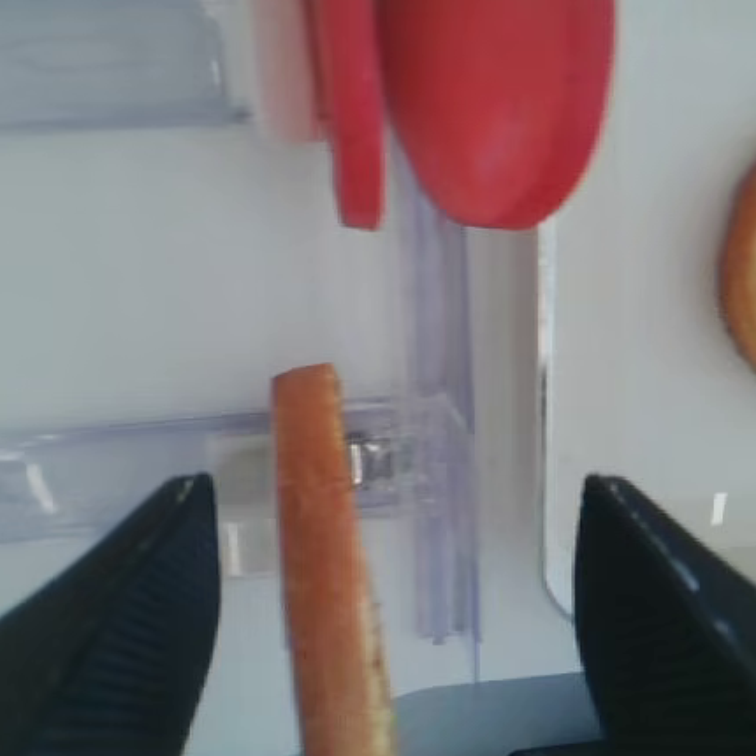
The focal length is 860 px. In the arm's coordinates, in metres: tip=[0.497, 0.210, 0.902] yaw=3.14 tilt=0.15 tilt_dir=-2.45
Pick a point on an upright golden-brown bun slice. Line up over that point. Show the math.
Upright golden-brown bun slice: pixel (329, 581)
Spot straight below the gripper: (341, 289)
Offset right in the picture ≈ -0.009 m
Offset up in the picture ≈ -0.030 m
Picture right, in the arm's axes = (cos(yaw), sin(yaw)) = (cos(3.14), sin(3.14)) = (-1.000, 0.002)
Picture up, in the arm's axes = (-sin(yaw), cos(yaw)) = (-0.002, -1.000)
Move = offset right * picture right + offset up * picture up = -0.009 * (-1.000, 0.002) + (-0.030) * (-0.002, -1.000) = (0.009, 0.030) m
New position = tip + move = (0.497, 0.210) + (0.009, 0.030) = (0.506, 0.240) m
Length of the move = sqrt(0.009^2 + 0.030^2) = 0.031 m
Lined up already (within 0.02 m)? 0.031 >= 0.02, so no
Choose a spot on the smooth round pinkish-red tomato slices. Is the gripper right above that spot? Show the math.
Smooth round pinkish-red tomato slices: pixel (487, 71)
Spot straight below the gripper: (341, 289)
Offset right in the picture ≈ 0.024 m
Offset up in the picture ≈ 0.059 m
Picture right, in the arm's axes = (cos(yaw), sin(yaw)) = (cos(3.14), sin(3.14)) = (-1.000, 0.002)
Picture up, in the arm's axes = (-sin(yaw), cos(yaw)) = (-0.002, -1.000)
Move = offset right * picture right + offset up * picture up = 0.024 * (-1.000, 0.002) + 0.059 * (-0.002, -1.000) = (-0.024, -0.059) m
New position = tip + move = (0.497, 0.210) + (-0.024, -0.059) = (0.473, 0.151) m
Length of the move = sqrt((-0.024)^2 + (-0.059)^2) = 0.064 m
Lined up (within 0.02 m)? 0.064 >= 0.02, so no
